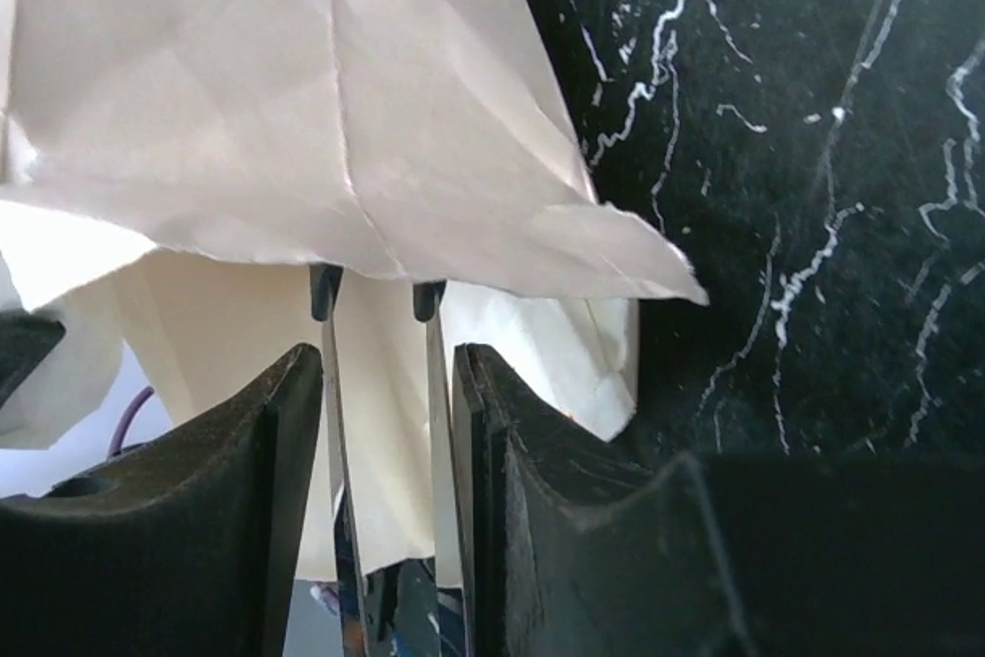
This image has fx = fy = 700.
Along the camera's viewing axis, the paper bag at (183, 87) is 10.7 centimeters out.
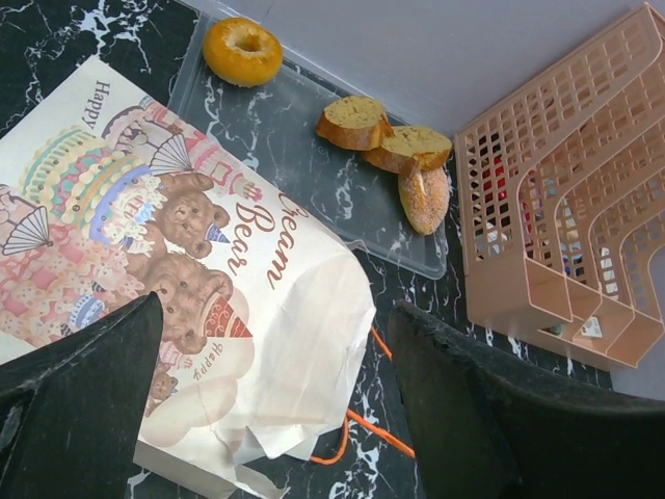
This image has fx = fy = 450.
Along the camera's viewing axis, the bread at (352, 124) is 53.5 centimeters out.
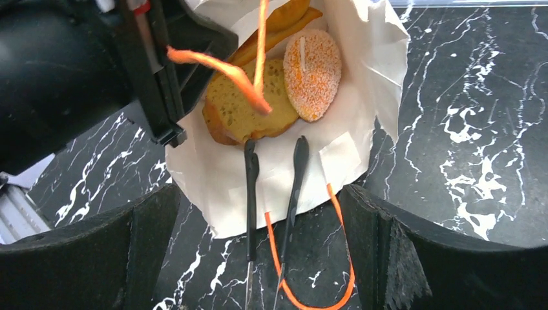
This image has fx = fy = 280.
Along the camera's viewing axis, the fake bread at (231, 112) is 31.0 centimeters out.
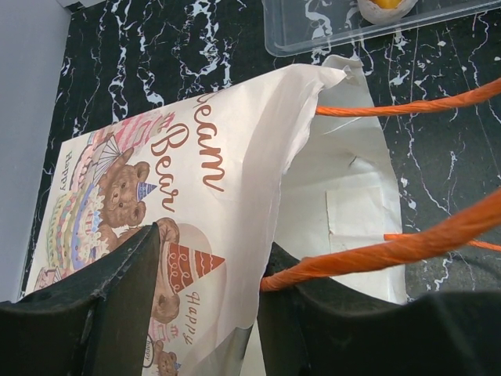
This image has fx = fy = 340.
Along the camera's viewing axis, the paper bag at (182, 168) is 17.4 centimeters out.
